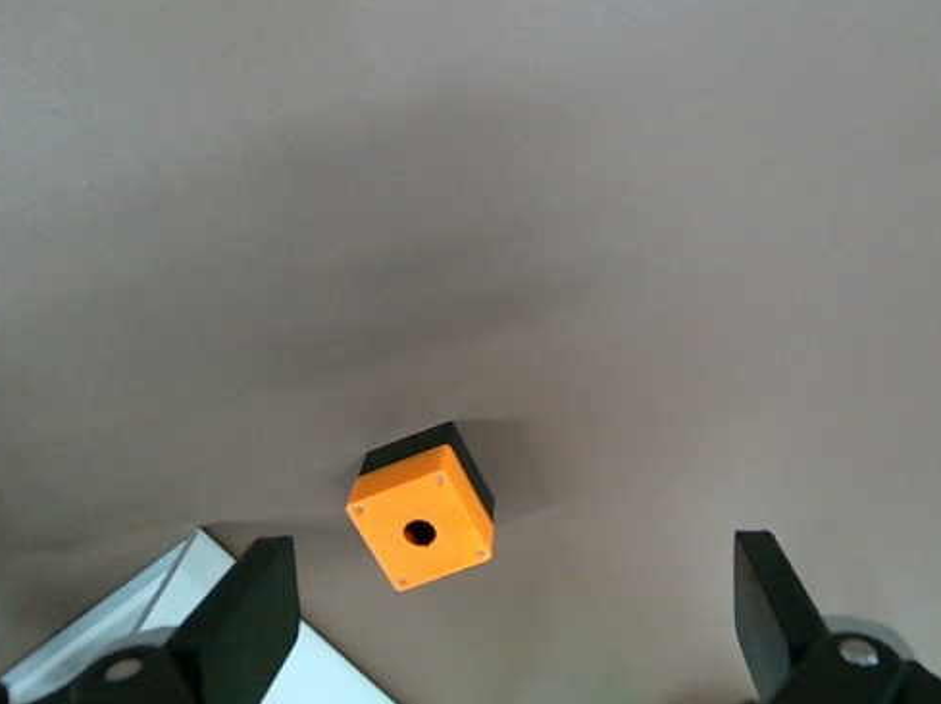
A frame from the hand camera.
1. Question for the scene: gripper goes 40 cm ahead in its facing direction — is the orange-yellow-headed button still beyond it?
no
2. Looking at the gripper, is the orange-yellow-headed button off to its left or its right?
left
